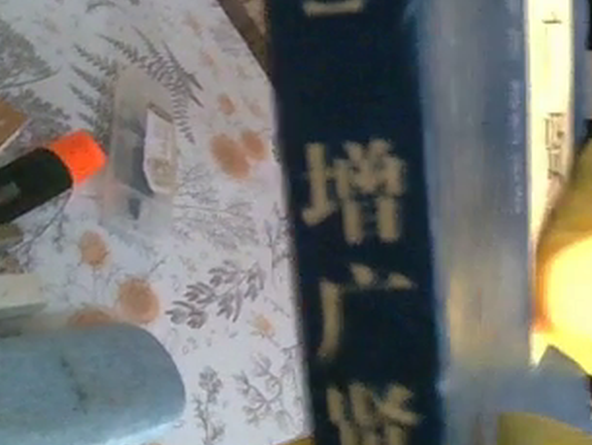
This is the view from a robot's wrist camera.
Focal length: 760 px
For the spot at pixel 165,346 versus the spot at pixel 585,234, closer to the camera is the spot at pixel 585,234.
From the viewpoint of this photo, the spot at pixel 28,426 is 33 cm away.
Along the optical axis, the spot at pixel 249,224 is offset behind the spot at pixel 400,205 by 52 cm.
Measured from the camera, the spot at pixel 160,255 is 49 cm away.
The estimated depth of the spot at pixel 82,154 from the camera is 45 cm.
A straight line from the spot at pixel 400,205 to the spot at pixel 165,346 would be 42 cm long.
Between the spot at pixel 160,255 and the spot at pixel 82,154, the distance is 8 cm.
